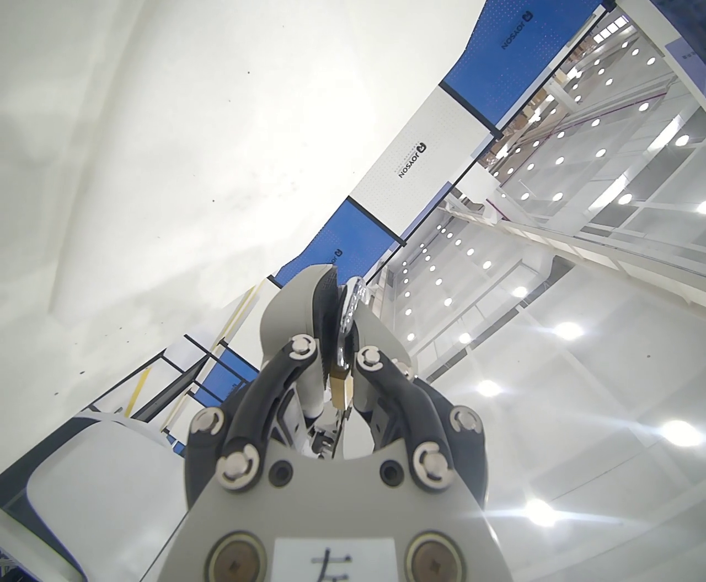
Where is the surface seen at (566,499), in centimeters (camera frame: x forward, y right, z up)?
(531.1, 494.2, -459.0)

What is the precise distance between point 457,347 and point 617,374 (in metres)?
4.719

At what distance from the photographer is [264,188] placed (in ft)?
0.705

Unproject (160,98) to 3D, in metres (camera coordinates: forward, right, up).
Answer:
(0.089, -0.065, 0.069)

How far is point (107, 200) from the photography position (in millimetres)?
102

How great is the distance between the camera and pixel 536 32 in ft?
7.328

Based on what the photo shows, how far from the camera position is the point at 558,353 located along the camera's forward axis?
22.459ft

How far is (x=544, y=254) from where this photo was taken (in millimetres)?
8784

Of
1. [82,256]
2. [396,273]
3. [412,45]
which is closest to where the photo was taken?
[82,256]

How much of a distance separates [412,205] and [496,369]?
7.518 m

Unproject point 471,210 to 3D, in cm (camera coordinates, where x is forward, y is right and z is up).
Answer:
(1107.8, 544.2, 347.8)

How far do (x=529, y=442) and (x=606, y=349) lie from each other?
2986 millimetres

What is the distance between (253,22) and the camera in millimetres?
95

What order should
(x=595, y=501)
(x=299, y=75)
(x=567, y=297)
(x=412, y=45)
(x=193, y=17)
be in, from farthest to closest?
1. (x=567, y=297)
2. (x=595, y=501)
3. (x=412, y=45)
4. (x=299, y=75)
5. (x=193, y=17)

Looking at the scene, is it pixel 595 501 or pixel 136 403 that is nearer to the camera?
pixel 136 403

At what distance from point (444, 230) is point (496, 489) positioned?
992.3 centimetres

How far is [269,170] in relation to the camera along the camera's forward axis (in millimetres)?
199

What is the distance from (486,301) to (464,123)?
8300mm

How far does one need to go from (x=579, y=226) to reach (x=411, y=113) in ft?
33.159

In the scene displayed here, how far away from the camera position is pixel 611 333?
587.0 centimetres

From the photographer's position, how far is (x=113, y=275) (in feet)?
0.456

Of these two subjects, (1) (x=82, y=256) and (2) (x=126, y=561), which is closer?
(1) (x=82, y=256)

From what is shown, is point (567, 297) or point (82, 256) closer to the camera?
point (82, 256)
